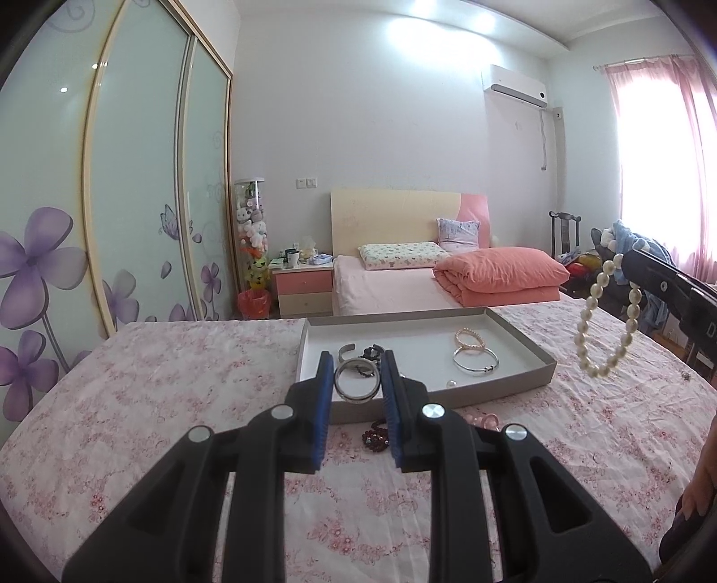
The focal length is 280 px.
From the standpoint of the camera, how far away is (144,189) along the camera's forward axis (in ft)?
3.100

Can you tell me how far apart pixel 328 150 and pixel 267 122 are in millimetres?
601

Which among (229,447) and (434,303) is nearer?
(229,447)

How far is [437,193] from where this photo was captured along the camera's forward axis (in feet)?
7.412

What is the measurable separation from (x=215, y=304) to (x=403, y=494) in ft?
6.326

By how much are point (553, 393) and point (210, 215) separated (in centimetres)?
208.0

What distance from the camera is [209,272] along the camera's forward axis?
1.716m

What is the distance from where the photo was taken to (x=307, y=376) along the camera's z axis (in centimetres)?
33.9

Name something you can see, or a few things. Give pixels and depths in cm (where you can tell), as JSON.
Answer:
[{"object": "flowered pink bedspread", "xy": [179, 394], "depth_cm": 28.8}, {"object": "shallow grey cardboard tray", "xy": [529, 376], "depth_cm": 27.3}, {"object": "plain silver metal ring", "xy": [356, 385]}]

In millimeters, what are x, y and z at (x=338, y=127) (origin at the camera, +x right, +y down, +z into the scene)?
(-161, -1406, 2038)

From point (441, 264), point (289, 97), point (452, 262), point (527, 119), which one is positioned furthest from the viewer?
point (527, 119)

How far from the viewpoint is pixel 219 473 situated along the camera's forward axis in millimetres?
55

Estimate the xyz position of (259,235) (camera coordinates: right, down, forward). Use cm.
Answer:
(-77.9, -45.3, 206.1)

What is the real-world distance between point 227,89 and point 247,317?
1.998 m

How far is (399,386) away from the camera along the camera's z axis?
89 mm

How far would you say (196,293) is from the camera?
148.4 centimetres

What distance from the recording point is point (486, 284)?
48.21 inches

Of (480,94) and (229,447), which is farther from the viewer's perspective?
(480,94)
